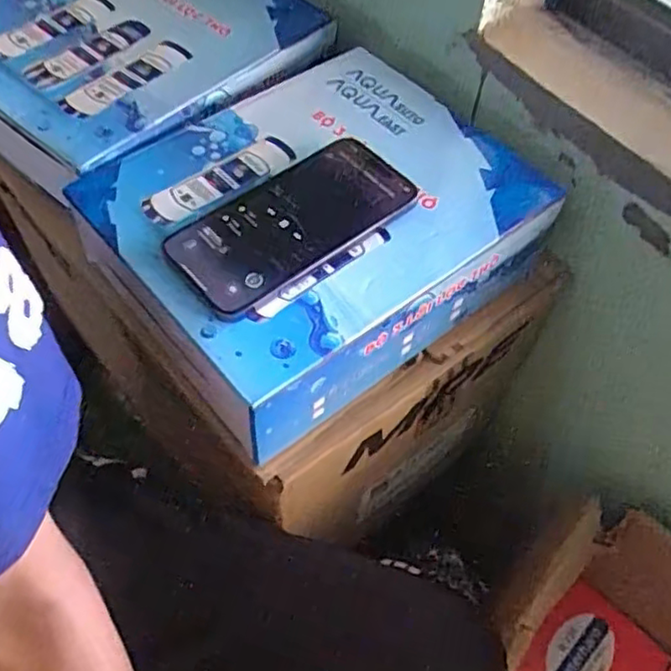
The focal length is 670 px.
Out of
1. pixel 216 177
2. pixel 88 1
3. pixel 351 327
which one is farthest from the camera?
pixel 88 1

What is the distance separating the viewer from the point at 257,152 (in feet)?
1.555

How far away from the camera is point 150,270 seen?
1.351ft

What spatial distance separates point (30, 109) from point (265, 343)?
276mm

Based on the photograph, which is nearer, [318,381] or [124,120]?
[318,381]

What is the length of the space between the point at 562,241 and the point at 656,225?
0.090 meters

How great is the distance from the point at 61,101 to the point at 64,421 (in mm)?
284

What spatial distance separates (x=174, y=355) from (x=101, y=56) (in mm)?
266

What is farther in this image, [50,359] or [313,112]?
[313,112]

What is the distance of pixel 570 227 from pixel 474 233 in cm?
12.1

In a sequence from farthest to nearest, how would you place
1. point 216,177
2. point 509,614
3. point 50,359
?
1. point 509,614
2. point 216,177
3. point 50,359

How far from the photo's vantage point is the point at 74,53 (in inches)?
21.13

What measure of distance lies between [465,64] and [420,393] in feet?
0.840

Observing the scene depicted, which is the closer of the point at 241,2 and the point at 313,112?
the point at 313,112

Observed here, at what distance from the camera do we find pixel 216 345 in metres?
0.379

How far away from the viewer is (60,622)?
32.1 centimetres

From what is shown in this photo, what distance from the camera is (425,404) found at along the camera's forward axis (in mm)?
484

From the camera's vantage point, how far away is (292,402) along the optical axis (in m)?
0.382

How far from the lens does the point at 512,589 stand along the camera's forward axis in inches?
20.71

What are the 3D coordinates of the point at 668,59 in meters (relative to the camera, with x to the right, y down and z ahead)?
(0.244, -0.202, 0.489)

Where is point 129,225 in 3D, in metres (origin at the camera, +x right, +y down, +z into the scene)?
(-0.134, -0.072, 0.435)

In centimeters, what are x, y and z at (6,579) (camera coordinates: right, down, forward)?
(-14.8, 11.0, 30.0)

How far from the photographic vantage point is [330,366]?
0.387m
